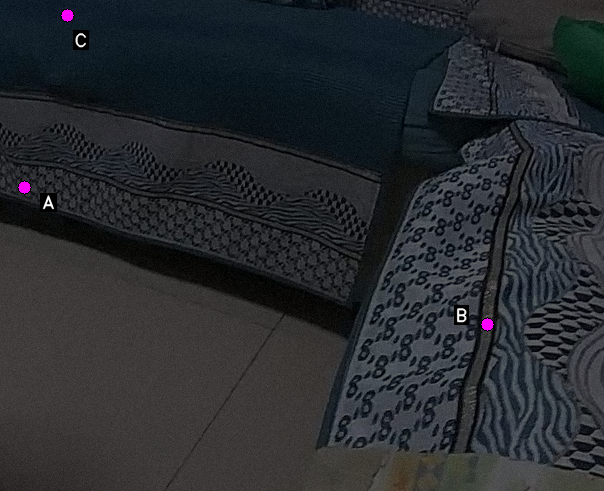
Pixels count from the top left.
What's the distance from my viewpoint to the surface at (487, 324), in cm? From the viewpoint of this photo, the surface at (487, 324) is 31.2cm away.
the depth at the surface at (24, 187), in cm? From where the picture was taken, the surface at (24, 187) is about 89.9cm away.
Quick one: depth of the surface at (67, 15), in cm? Seen from the camera, the surface at (67, 15) lies at a depth of 86.3cm.
